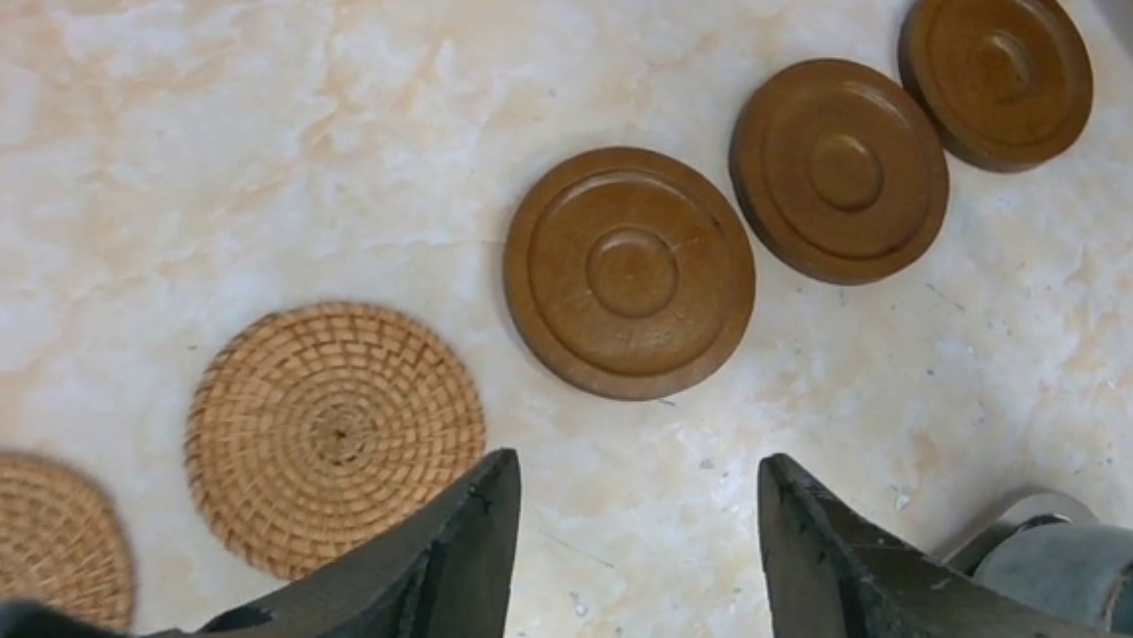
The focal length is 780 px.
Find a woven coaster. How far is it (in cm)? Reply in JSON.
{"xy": [56, 543], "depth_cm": 26.5}
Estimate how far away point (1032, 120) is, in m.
0.396
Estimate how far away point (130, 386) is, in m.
0.283
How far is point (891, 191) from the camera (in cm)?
36.9
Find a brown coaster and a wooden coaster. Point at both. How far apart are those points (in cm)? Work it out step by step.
Brown coaster: at (334, 414), depth ~ 29.5 cm
Wooden coaster: at (631, 275), depth ~ 33.2 cm
Gap in the image plane ~ 12.6 cm
Depth gap = 33.2 - 29.5 = 3.7 cm
Straight-line distance = sqrt(gap in the image plane**2 + depth gap**2) = sqrt(12.6**2 + 3.7**2) = 13.1 cm
